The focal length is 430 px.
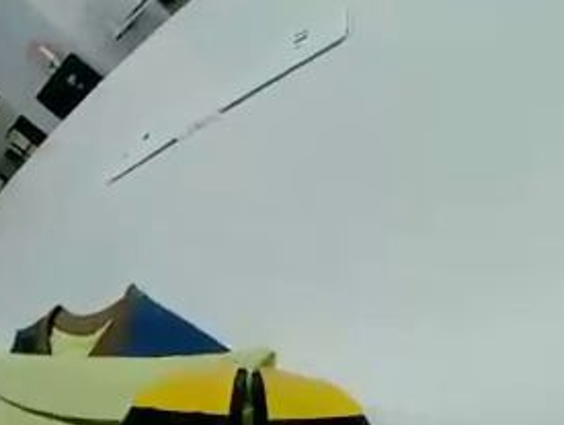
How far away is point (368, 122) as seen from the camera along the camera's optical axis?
0.664ft

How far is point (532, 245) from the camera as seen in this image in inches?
4.50

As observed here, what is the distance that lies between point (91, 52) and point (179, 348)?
2712mm

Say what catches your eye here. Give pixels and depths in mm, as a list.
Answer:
- white table (548, 152): 125 mm
- pale yellow garment (85, 407): 186 mm

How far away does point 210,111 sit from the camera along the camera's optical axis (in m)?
0.348

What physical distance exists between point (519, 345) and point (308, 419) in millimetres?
60

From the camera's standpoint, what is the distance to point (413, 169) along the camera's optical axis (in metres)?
0.166

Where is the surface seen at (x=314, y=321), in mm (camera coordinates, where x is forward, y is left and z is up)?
(155, -12, -40)

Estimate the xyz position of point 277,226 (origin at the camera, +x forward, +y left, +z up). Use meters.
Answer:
(0.203, 0.002, -0.007)

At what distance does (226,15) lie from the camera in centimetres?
54.7

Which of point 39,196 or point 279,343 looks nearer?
point 279,343

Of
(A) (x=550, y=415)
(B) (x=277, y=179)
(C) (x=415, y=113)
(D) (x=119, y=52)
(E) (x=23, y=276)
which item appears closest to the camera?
(A) (x=550, y=415)

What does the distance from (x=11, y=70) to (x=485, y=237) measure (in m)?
3.246

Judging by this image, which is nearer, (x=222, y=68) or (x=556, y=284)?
(x=556, y=284)

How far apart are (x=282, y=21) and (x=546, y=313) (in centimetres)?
34.5

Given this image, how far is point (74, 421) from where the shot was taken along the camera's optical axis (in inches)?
7.54

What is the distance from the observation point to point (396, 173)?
0.171 meters

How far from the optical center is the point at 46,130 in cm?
294.2
